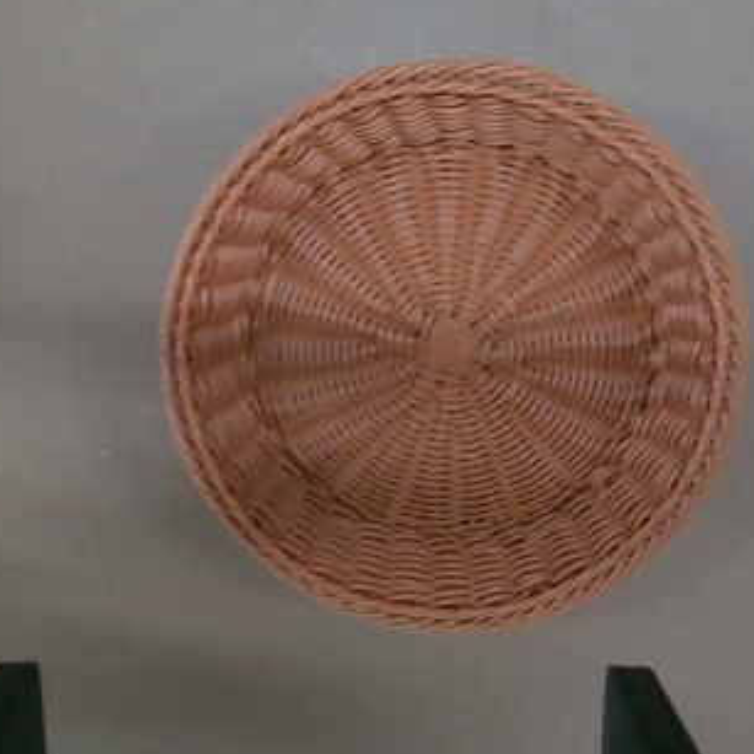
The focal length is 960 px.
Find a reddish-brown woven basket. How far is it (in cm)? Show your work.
Position in the image: (453, 325)
Opposite edges: (165, 345), (745, 345)
Apparent size = 745 - 165 = 580 px
True size ≈ 28.8 cm
Distance from the camera = focal length × true size / apparent size = 960 × 28.8 / 580 = 47.7 cm
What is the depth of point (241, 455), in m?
0.516
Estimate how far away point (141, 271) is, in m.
0.530
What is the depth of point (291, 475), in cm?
53.5
